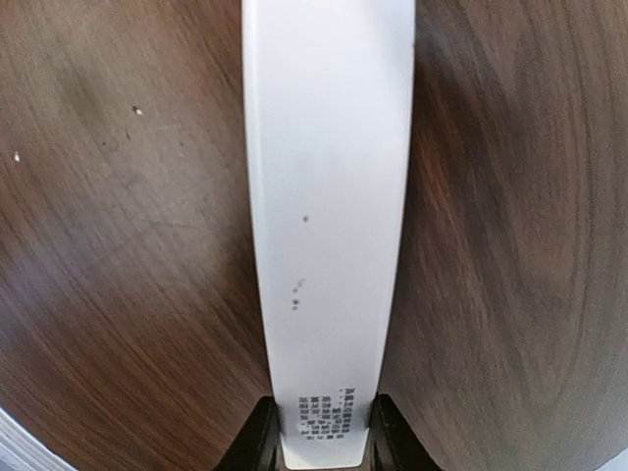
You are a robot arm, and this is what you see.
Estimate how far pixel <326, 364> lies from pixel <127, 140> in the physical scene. I get 2.7 inches.
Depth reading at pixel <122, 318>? I'd say 3.3 inches.
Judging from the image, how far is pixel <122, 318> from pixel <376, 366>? It comes to 2.8 inches.
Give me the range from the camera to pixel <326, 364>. Approximately 3.0 inches.
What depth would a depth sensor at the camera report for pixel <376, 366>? The depth is 3.0 inches.
